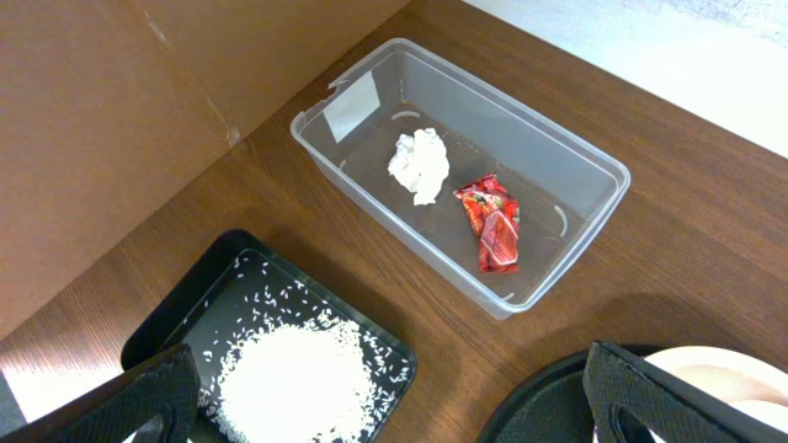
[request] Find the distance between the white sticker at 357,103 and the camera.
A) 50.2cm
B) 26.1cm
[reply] A
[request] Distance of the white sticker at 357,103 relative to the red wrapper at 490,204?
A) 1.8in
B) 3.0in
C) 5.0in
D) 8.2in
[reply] D
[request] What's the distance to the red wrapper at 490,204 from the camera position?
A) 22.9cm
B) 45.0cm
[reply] B
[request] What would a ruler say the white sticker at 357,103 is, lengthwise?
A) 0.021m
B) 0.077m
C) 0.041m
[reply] B
